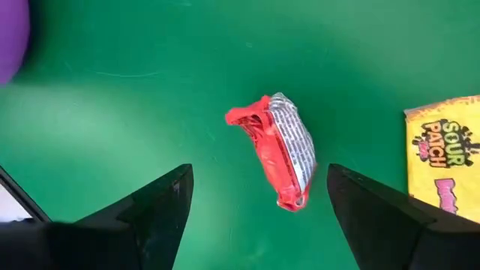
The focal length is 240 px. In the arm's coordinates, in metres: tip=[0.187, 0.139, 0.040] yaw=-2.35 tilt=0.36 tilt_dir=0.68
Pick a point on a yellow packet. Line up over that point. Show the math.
Yellow packet: at (444, 154)
Where the gripper would land: (271, 160)
Offset right in the picture ≈ 0.079 m
Offset up in the picture ≈ 0.007 m
Picture right, in the arm's axes = (cos(yaw), sin(yaw)) = (cos(-2.35), sin(-2.35)) = (-0.703, -0.711)
Picture up, in the arm's axes = (-sin(yaw), cos(yaw)) = (0.711, -0.703)
Move = offset right × picture right + offset up × picture up = 0.079 × (-0.703, -0.711) + 0.007 × (0.711, -0.703) = (-0.051, -0.061) m
Target = tip + move = (0.187, 0.139) + (-0.051, -0.061) = (0.136, 0.078) m
Length of the move = √((-0.051)² + (-0.061)²) = 0.080 m
Lined up already (within 0.02 m)? 0.080 ≥ 0.02, so no
